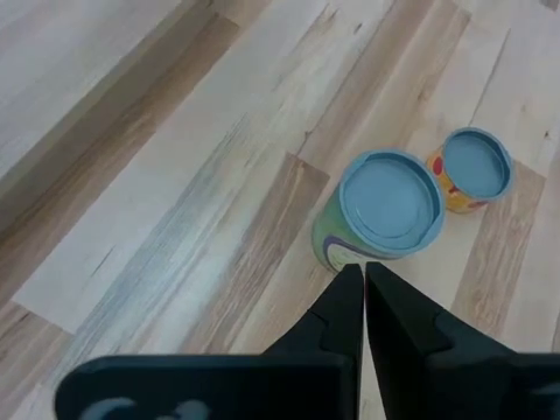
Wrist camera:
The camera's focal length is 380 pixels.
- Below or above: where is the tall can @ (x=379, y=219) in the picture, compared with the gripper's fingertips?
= Above
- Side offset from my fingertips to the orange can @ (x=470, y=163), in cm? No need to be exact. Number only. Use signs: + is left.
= -11
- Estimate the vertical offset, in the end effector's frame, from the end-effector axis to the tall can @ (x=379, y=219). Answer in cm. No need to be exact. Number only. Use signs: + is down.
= 2
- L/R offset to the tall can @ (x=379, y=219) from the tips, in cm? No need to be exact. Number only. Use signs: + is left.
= -2
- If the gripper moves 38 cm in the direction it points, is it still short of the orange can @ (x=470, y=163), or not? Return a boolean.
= False
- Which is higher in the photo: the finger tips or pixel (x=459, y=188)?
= Pixel (x=459, y=188)
